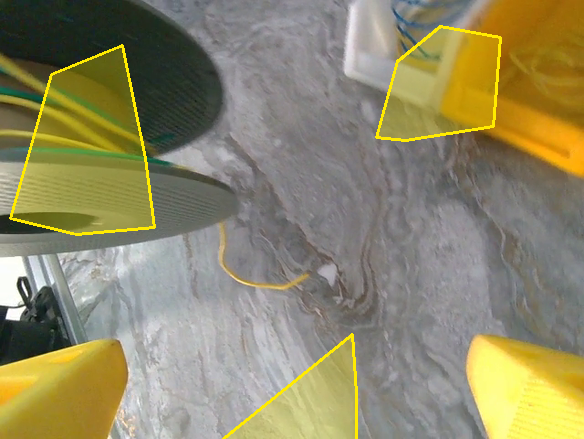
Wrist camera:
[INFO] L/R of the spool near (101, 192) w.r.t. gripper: left
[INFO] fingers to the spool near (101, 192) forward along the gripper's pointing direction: 0.056 metres
